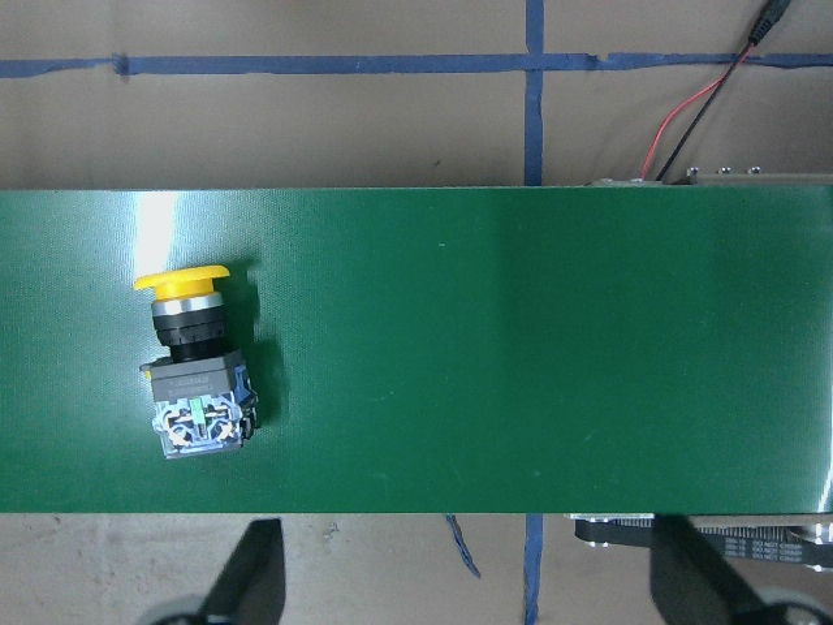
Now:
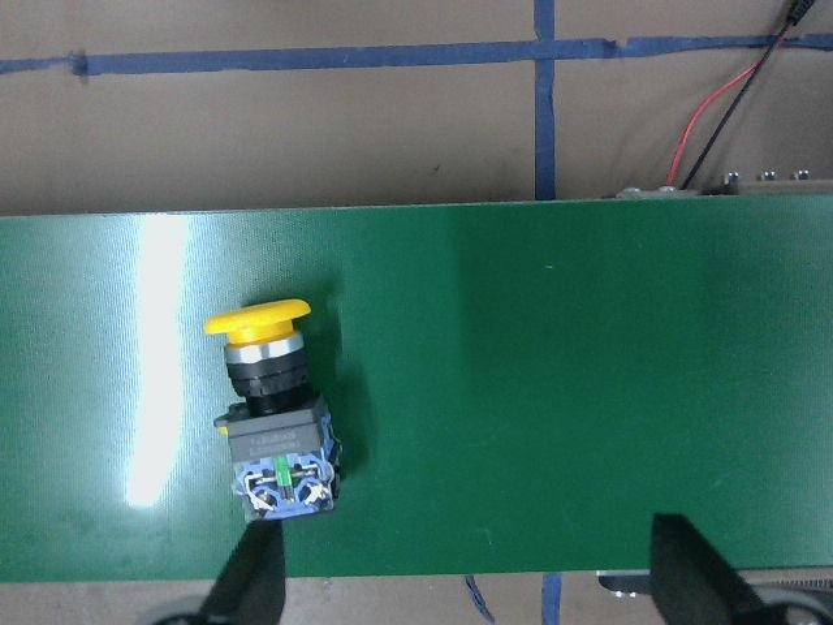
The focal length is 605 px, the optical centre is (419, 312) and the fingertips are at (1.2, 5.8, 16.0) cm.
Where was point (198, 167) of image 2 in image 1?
[221, 156]
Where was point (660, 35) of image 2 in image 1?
[637, 52]
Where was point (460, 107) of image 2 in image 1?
[458, 110]
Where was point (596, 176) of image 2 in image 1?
[579, 172]
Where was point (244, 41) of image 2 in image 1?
[266, 47]
